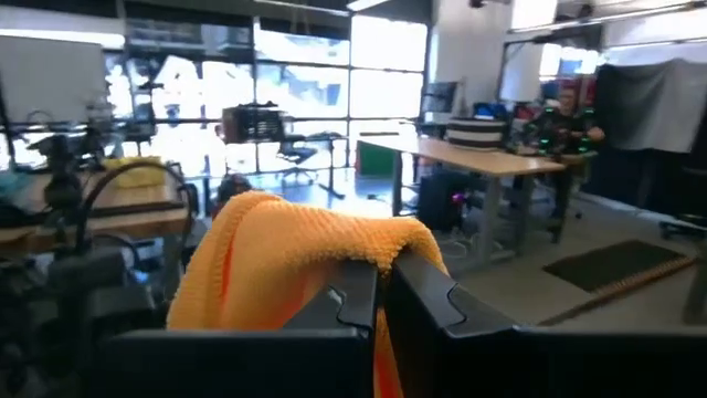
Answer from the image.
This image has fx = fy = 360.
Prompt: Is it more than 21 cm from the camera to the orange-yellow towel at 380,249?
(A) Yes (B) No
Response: B

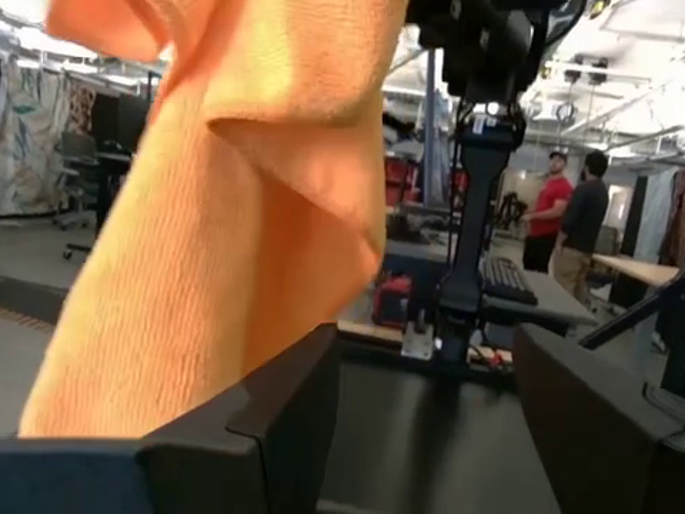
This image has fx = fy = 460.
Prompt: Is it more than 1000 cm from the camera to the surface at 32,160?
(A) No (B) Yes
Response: A

